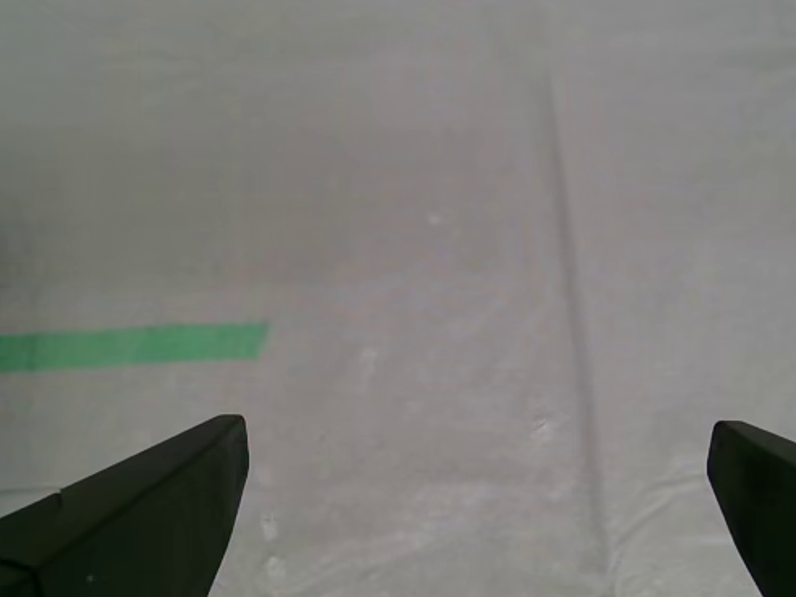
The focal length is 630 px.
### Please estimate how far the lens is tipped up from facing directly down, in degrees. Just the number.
15

